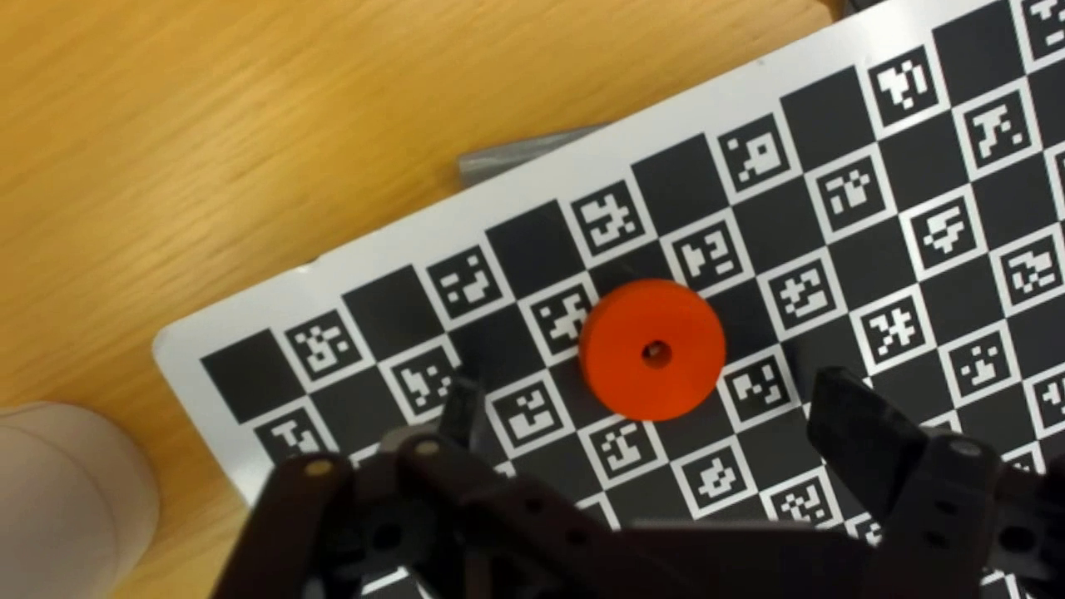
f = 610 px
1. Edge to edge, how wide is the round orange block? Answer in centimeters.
3.7
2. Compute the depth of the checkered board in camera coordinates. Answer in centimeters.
15.8
